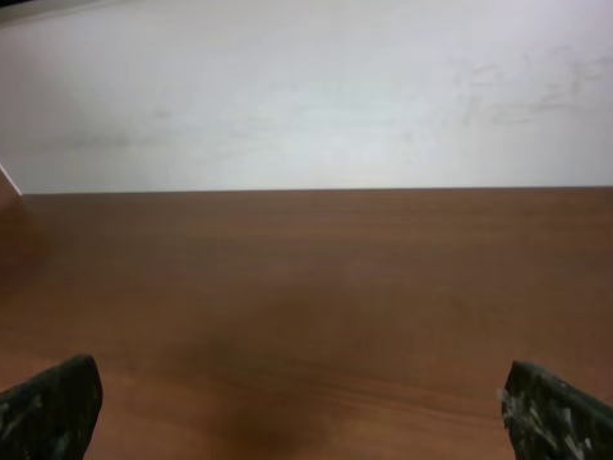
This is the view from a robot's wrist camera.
Looking at this photo, would you say the spot at (482, 70) is nearer to the camera than the spot at (448, 180)?
A: Yes B: No
A: Yes
Distance of the spot at (482, 70) relative to the spot at (436, 130)?
A: 21.2 cm B: 83.0 cm C: 10.8 cm D: 42.0 cm
C: 10.8 cm
distance from camera to the spot at (13, 161)?
A: 50.4 cm B: 25.8 cm C: 98.1 cm
C: 98.1 cm
How far away does the spot at (584, 371) sit from the point where this was shot?
A: 40.7 cm B: 60.1 cm
A: 40.7 cm
The spot at (208, 391) or the spot at (436, 130): which one is farther away from the camera?
A: the spot at (208, 391) B: the spot at (436, 130)
B: the spot at (436, 130)
How far is it from the spot at (584, 371) over to the spot at (448, 180)?
A: 77.2 cm B: 36.9 cm
B: 36.9 cm
Using depth, how far is the spot at (13, 161) from the spot at (208, 391)?
A: 85.5 cm B: 413.5 cm C: 38.9 cm D: 188.0 cm
A: 85.5 cm
Guess how far the spot at (279, 387) is from the lens.
A: 28.5 cm B: 45.7 cm C: 17.8 cm
B: 45.7 cm
